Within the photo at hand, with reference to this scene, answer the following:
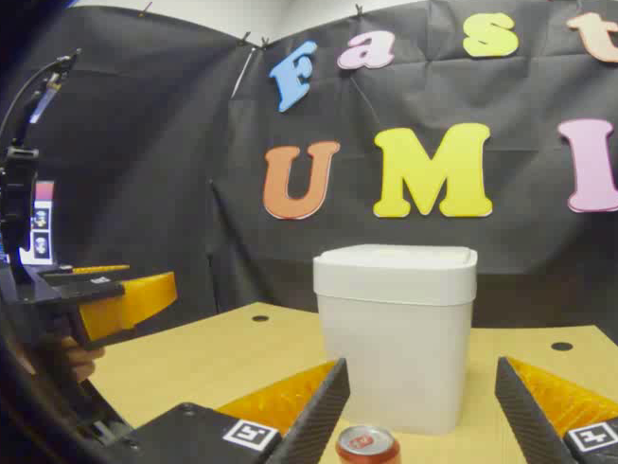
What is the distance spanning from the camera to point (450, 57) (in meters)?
0.776

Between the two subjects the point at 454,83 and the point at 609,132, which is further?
the point at 454,83

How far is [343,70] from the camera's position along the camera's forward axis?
1020 mm

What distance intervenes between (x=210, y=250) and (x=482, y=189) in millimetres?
1063

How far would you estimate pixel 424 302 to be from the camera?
0.301 metres

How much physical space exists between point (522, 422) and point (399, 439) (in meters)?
0.376

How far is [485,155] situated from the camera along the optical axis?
702 millimetres

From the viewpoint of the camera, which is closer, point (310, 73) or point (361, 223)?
point (361, 223)

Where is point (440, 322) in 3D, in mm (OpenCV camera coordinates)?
(137, 114, 294)

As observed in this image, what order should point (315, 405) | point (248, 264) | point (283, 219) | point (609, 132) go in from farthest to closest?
point (248, 264)
point (283, 219)
point (609, 132)
point (315, 405)

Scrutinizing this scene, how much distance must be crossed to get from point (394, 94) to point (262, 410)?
1.021 m

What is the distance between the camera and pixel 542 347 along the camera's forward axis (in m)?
0.503

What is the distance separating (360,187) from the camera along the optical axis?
932 mm

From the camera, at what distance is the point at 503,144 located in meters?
0.669

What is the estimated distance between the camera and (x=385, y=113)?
2.936ft

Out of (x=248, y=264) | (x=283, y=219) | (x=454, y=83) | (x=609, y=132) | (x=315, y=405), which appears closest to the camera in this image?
(x=315, y=405)

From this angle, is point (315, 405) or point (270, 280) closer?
point (315, 405)

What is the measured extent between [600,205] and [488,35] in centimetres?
74.9

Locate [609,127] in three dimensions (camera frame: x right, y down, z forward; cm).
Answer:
(74.1, -33.8, 44.4)

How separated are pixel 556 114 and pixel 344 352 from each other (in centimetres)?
85.6

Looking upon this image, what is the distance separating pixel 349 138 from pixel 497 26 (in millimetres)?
711

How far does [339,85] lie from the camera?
1022 millimetres

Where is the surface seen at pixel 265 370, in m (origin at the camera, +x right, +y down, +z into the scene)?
(-0.122, 0.330, 0.597)
